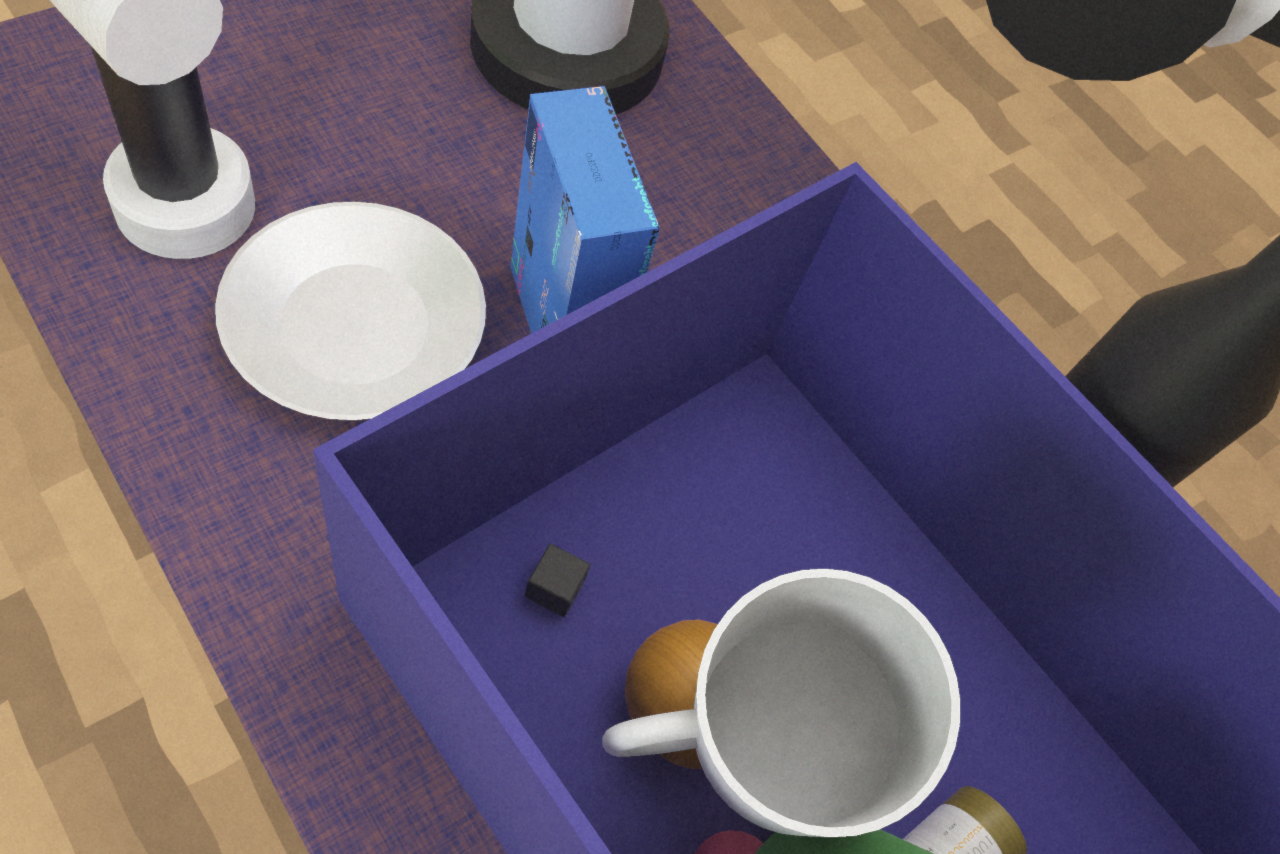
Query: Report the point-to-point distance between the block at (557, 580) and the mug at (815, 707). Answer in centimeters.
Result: Estimated: 15.6 centimeters.
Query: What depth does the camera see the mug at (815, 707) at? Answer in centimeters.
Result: It's 49.4 centimeters away.
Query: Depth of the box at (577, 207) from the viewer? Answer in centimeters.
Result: Close to 55.0 centimeters.
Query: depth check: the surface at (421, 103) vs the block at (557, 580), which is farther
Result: Probably the surface at (421, 103).
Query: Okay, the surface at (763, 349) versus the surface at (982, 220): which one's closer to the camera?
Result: The surface at (763, 349) sits closer.
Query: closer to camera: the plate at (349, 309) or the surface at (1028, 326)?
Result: Should be the plate at (349, 309).
